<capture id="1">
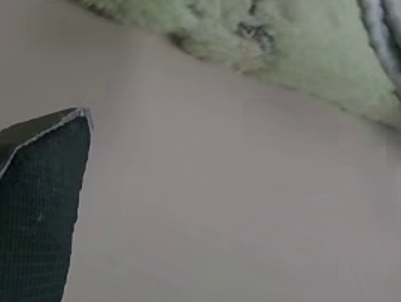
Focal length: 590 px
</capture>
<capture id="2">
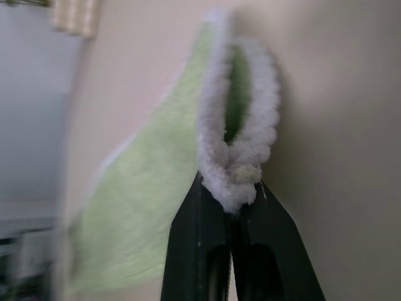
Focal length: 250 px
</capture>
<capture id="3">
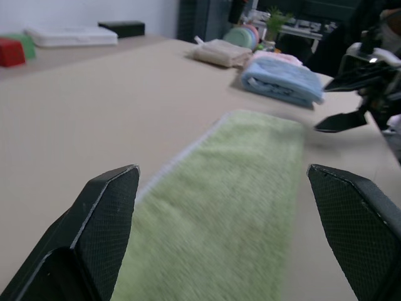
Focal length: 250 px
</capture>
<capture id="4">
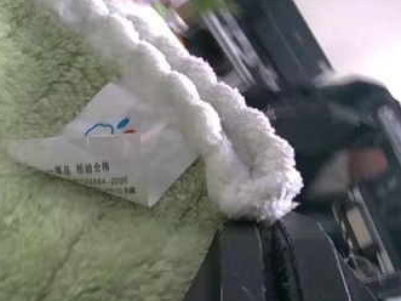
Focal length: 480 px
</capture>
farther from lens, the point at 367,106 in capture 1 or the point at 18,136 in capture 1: point at 367,106 in capture 1
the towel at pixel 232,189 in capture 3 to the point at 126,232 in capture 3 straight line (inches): 5.9
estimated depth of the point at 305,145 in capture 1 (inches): 7.7
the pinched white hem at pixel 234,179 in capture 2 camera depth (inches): 2.7
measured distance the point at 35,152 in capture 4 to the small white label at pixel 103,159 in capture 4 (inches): 0.6
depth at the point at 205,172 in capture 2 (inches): 2.7
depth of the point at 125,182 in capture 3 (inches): 3.5
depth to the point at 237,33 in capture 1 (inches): 6.7
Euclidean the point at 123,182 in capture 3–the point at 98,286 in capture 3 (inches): 1.3
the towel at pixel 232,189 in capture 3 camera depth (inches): 8.9
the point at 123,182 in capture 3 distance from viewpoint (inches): 3.4
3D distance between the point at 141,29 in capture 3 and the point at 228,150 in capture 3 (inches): 27.0
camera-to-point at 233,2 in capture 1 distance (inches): 6.7
